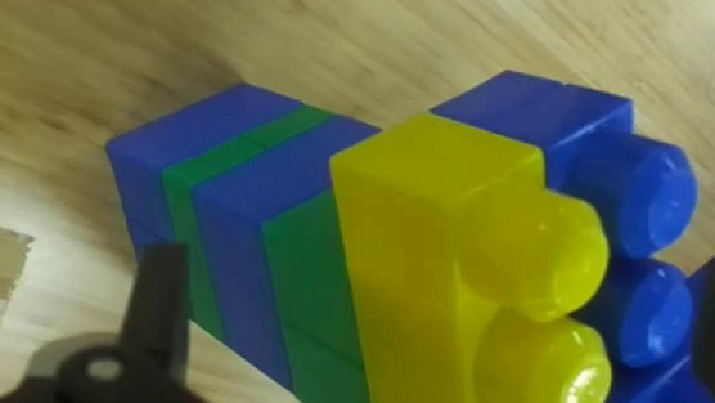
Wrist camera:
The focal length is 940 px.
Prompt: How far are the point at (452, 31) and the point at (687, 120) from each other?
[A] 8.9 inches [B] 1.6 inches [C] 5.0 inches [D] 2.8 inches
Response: A

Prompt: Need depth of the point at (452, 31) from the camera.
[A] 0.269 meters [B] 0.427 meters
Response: B

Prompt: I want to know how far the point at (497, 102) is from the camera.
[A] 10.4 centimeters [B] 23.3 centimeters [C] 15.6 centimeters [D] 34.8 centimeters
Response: B

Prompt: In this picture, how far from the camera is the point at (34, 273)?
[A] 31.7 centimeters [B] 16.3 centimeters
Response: A

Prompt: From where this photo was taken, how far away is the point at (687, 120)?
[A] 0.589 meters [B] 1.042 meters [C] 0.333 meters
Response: A

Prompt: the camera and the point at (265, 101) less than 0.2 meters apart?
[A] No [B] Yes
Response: A

